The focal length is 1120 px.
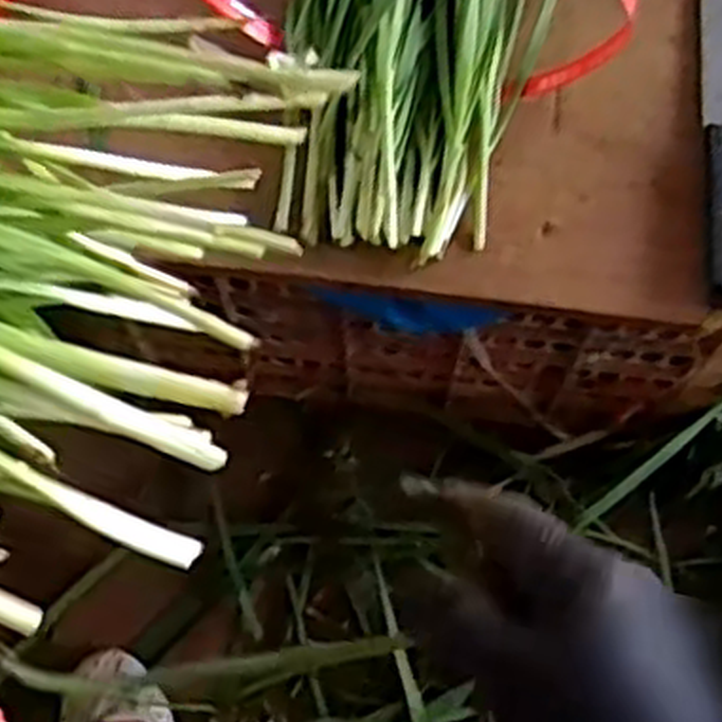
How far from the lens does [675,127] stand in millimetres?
583

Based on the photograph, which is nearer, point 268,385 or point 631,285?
point 631,285

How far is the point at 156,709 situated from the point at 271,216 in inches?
13.71

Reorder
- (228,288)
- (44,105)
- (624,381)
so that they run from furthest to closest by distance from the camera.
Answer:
(624,381), (228,288), (44,105)

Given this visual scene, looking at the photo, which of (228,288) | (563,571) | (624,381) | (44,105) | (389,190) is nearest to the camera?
(44,105)

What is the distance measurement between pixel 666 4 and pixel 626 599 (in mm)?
373

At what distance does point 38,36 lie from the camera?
27.6 cm

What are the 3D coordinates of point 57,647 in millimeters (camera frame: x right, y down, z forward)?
(-216, 204, 789)

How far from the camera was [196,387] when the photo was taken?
32.4cm

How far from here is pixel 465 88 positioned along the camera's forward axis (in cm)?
56.3

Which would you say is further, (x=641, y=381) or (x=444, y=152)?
(x=641, y=381)

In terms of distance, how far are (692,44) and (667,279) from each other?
13.9 cm

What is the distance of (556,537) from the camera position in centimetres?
37.4

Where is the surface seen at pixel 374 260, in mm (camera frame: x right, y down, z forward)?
(7, -49, 557)

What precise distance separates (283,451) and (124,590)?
15.1 centimetres

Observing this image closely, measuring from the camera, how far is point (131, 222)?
0.328m

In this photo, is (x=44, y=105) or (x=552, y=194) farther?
(x=552, y=194)

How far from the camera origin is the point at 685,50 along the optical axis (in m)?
0.599

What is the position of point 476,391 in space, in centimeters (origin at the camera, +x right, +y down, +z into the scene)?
(8.3, 2.2, 80.4)

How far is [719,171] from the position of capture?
1.833 ft

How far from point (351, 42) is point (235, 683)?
0.437m

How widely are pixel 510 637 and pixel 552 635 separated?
0.015 m

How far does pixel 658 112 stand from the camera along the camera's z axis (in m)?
0.587
